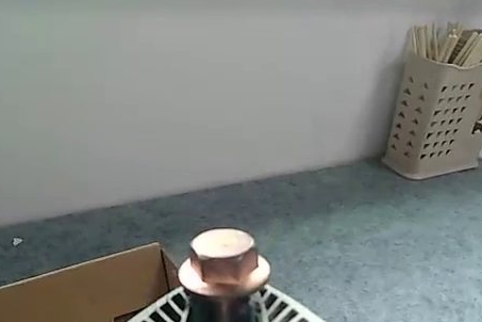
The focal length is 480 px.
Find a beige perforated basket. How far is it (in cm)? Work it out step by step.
Pixel: (448, 102)
Edge pixels: (434, 176), (459, 67)
Span in the image = √((459 − 434)² + (176 − 67)²) = 112 px
Physical span ≈ 15.3 cm
Distance = focal length × physical span / span in the image = 480 × 15.3 / 112 = 65.6 cm
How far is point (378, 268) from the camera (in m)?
0.486
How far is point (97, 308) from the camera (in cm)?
37.0
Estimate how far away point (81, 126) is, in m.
0.475
